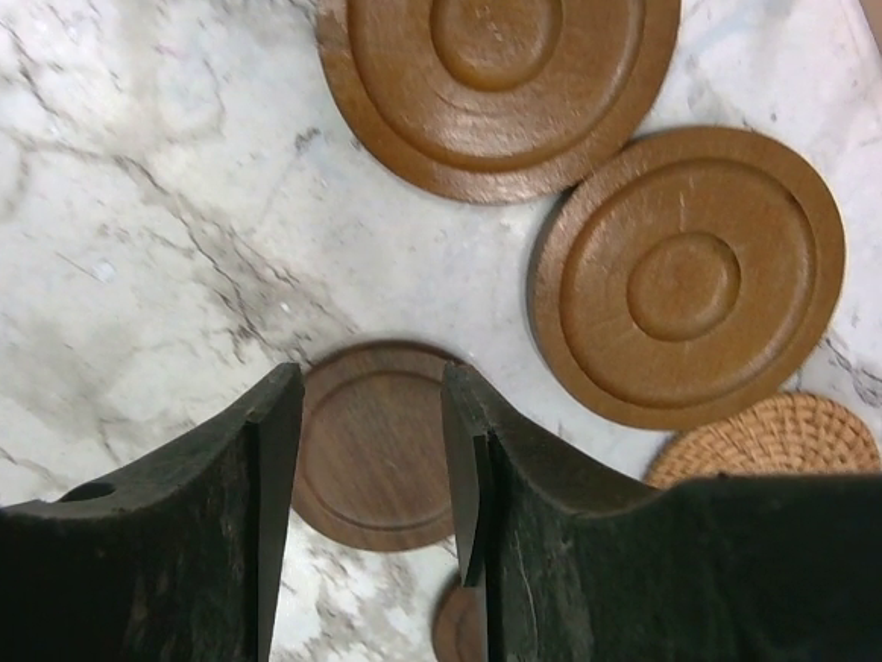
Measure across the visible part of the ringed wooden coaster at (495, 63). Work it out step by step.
Real span ≈ 10.5 cm
Opposite edges: (324, 68), (667, 68)
Apparent span = 667 - 324 = 343 px
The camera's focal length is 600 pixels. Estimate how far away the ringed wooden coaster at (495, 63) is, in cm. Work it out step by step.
Depth = focal length × real span / apparent span = 600 × 10.5 / 343 = 18.4 cm
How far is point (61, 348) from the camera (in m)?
0.215
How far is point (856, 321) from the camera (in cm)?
22.3
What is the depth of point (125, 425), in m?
0.225
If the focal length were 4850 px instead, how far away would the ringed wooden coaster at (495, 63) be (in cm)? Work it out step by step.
Depth = focal length × real span / apparent span = 4850 × 10.5 / 343 = 148.5 cm
